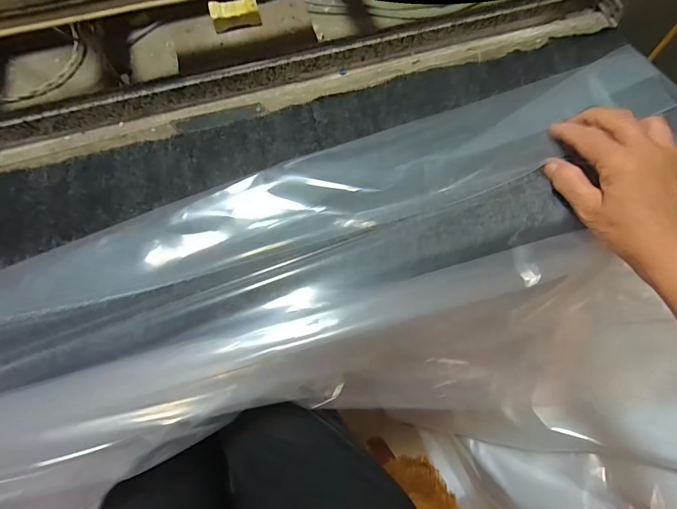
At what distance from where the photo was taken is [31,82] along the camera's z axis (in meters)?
0.37

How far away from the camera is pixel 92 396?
307 mm

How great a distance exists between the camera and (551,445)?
632 mm

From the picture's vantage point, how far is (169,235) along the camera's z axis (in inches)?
11.34

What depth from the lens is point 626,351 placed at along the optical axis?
1.919 ft

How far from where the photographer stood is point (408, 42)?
1.180ft

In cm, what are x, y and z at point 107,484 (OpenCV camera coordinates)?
(-22.5, 22.4, 34.4)

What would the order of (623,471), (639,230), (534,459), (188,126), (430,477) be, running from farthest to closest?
1. (534,459)
2. (623,471)
3. (430,477)
4. (188,126)
5. (639,230)

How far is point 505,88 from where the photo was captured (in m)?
0.35

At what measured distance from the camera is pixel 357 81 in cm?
36.9

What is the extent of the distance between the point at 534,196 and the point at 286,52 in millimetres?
281

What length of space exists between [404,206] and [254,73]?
203mm

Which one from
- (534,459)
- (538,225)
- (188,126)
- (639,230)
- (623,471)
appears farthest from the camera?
(534,459)

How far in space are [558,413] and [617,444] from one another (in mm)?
88

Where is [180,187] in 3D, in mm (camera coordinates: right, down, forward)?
(-151, -65, 330)

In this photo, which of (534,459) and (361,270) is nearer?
(361,270)

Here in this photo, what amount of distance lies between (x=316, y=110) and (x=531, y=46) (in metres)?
0.25

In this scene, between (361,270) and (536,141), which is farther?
(536,141)

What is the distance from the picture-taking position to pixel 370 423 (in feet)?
2.96

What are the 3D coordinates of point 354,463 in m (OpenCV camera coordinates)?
(0.019, 0.245, 0.413)

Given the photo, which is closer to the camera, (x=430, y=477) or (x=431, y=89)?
(x=431, y=89)

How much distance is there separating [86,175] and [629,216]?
0.48 m

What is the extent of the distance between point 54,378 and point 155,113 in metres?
0.26
